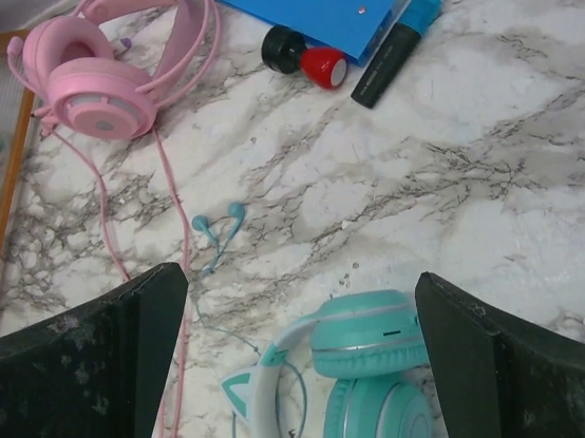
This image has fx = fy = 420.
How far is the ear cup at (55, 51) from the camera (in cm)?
46.5
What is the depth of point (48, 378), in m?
0.076
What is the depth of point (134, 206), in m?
0.475
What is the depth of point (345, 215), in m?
0.366
